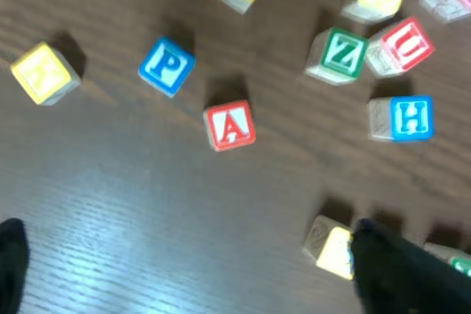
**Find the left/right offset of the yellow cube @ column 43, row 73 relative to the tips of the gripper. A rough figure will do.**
10 cm left

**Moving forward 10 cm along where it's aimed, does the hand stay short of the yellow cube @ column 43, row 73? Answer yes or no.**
yes

